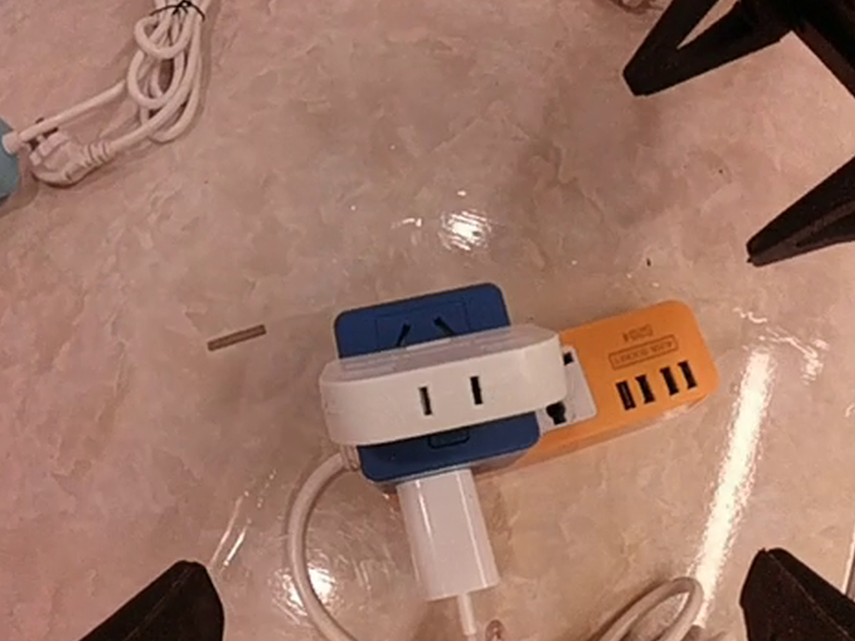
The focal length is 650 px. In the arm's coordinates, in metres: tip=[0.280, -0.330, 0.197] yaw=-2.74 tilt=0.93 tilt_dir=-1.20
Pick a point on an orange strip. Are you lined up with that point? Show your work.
Orange strip: pixel (644, 377)
Spot straight below the gripper: (465, 591)
Gap right in the image ≈ 0.081 m
Gap up in the image ≈ 0.087 m
Image right, in the arm's axes = (cos(yaw), sin(yaw)) = (cos(-2.74), sin(-2.74)) = (-0.920, -0.391)
Image up, in the arm's axes = (-sin(yaw), cos(yaw)) = (0.391, -0.920)
Move = gap right · image right + gap up · image up = 0.081 · (-0.920, -0.391) + 0.087 · (0.391, -0.920) = (-0.041, -0.112) m
New position = tip + move = (0.280, -0.330) + (-0.041, -0.112) = (0.239, -0.442) m
Distance to move = √((-0.041)² + (-0.112)²) = 0.119 m
Lined up (within 0.02 m)? 0.119 ≥ 0.02, so no
